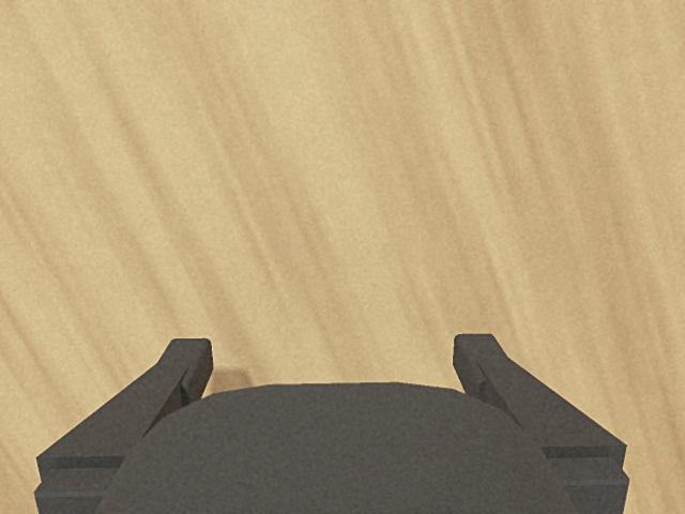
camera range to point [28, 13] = 12 cm
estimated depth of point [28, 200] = 13 cm
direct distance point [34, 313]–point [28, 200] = 3 cm
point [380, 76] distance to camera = 13 cm
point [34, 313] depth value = 14 cm
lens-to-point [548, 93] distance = 13 cm
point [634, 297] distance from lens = 14 cm
